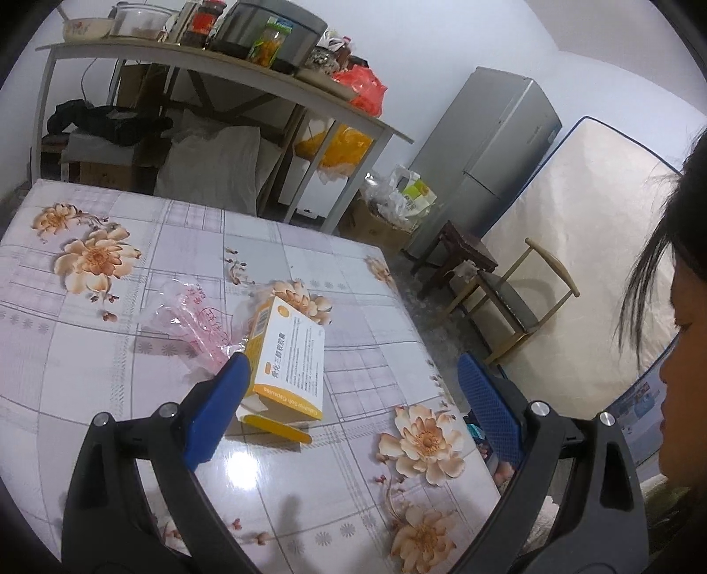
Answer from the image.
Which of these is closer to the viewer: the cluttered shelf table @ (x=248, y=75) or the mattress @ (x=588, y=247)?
the cluttered shelf table
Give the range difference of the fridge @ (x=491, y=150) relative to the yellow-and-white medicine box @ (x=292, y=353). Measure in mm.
1241 millimetres
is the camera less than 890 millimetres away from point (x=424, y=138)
no
